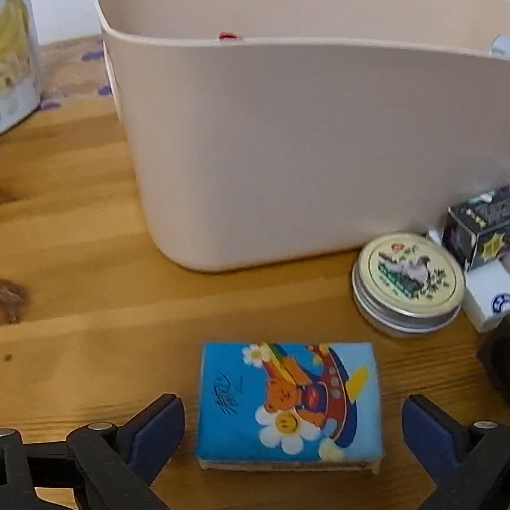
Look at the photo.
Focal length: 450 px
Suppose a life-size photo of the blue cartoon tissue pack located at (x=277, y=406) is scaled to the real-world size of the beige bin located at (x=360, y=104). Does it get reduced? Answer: no
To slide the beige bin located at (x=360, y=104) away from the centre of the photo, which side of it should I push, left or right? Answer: left
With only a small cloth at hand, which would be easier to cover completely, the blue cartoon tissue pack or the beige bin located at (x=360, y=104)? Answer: the blue cartoon tissue pack
